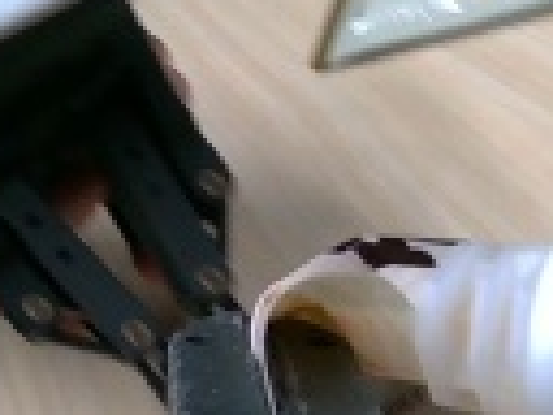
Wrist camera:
From the camera's point of view, is the spot at [105, 105] or the spot at [356, 54] farther away? Reply in plain English.
=> The spot at [356, 54], it's more distant.
Quick one: depth of the spot at [105, 317]? Reply in plain English.
=> About 20.1 cm.
Work out how far the spot at [105, 105] is from the spot at [356, 54]. Reply in plain English.
=> The distance is about 13.4 cm.
I want to know how far the spot at [105, 317] is from the spot at [287, 309]. Reply in plain English.
=> Around 9.6 cm, point to point.
What depth does the camera see the spot at [287, 309] at? Reply in plain English.
=> It's about 11.4 cm away.
